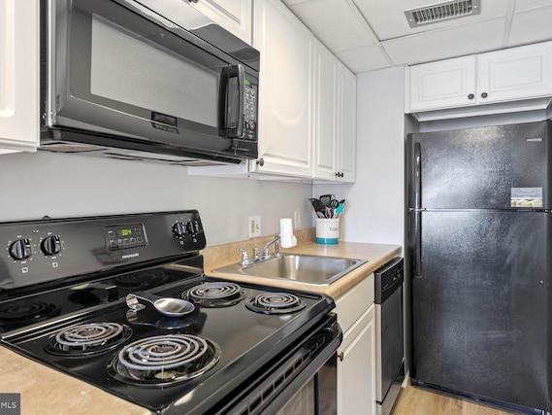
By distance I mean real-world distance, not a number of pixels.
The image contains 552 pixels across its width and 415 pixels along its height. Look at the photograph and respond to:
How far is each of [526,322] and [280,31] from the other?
2.06 meters

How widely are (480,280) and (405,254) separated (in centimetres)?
47

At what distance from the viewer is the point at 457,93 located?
2.40m

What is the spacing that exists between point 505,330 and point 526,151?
3.39 ft

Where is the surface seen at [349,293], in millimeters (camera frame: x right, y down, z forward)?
(305, 355, 1537)

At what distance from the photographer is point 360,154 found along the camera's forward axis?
8.86ft

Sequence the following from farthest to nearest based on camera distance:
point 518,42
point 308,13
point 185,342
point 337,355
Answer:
point 518,42, point 308,13, point 337,355, point 185,342

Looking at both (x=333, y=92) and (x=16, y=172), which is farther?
(x=333, y=92)

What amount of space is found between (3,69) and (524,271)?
2487 millimetres

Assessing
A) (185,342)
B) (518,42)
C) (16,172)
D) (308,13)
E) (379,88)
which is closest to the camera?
(185,342)

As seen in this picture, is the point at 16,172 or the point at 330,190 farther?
the point at 330,190

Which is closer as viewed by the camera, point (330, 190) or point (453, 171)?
point (453, 171)

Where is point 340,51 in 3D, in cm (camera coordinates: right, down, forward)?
(40, -96, 229)

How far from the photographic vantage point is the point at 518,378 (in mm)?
2153

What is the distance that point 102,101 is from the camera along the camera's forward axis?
2.67ft

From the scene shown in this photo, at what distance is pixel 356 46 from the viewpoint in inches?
87.0

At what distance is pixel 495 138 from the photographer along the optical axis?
85.8 inches

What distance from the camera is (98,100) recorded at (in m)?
0.81

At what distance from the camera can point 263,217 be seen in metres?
2.15

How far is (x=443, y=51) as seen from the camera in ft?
7.57

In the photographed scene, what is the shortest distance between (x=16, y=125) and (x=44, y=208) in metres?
0.41

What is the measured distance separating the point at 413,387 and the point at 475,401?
14.2 inches

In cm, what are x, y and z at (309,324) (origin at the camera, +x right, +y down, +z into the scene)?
(10, 35, 111)
